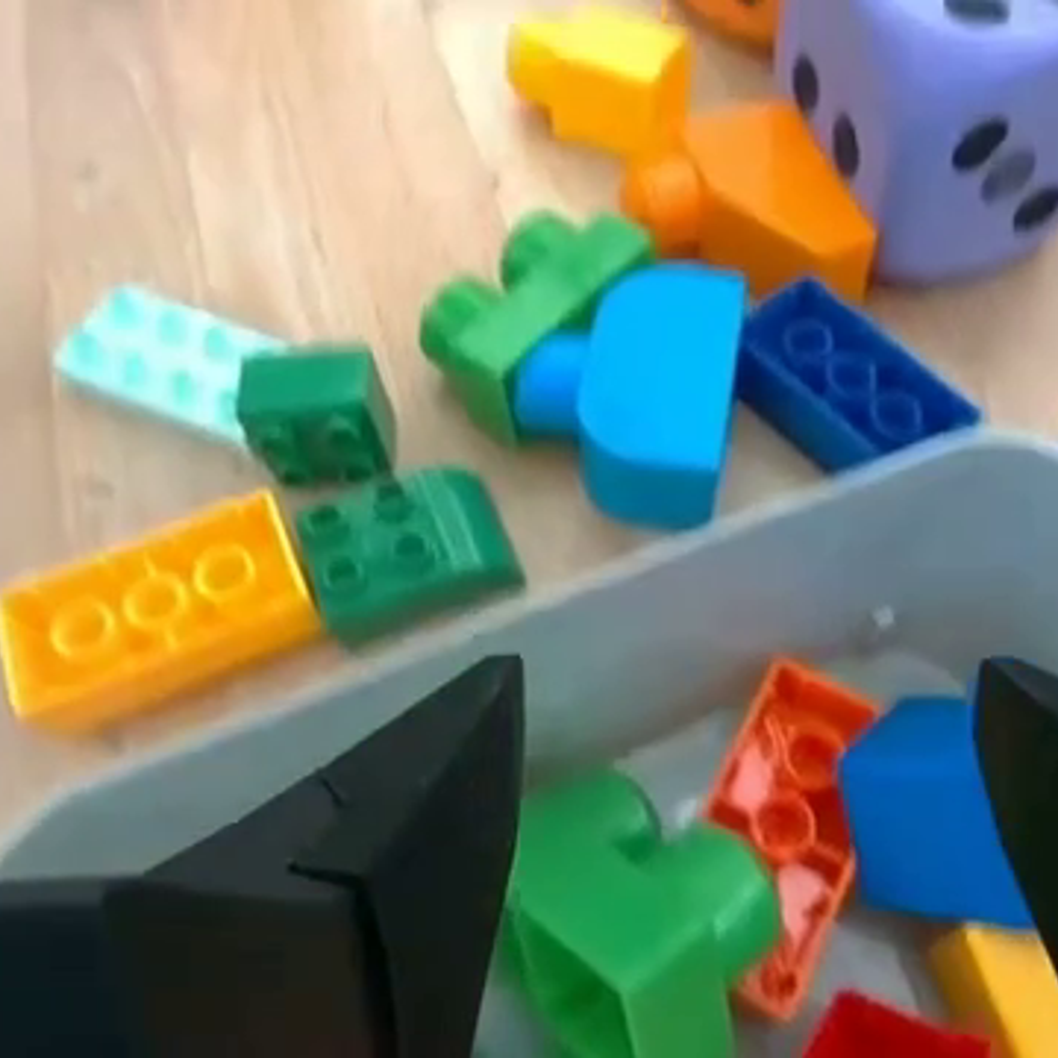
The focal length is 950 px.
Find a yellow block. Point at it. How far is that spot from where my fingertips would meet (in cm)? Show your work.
Where the fingertips would meet: at (757, 695), depth ≈ 10.9 cm
Yellow block: at (598, 57), depth ≈ 29.8 cm
Ahead = object depth − fingertip depth = 29.8 − 10.9 = 18.9 cm
Right of the fingertips ≈ -3.2 cm
Down from the fingertips ≈ -16.9 cm
Total distance = √(ahead² + right² + down²) = √(18.9² + (-3.2)² + (-16.9)²) = 25.6 cm
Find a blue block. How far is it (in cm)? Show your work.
Position in the image: (841, 392)
Edges: (800, 447), (890, 338)
Span in the image = √((890 − 800)² + (447 − 338)²) = 141 px
True span ≈ 3.7 cm
Distance from the camera = focal length × true span / span in the image = 950 × 3.7 / 141 = 24.9 cm
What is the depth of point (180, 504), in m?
0.251
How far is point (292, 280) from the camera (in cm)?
29.0
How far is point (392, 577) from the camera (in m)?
0.221
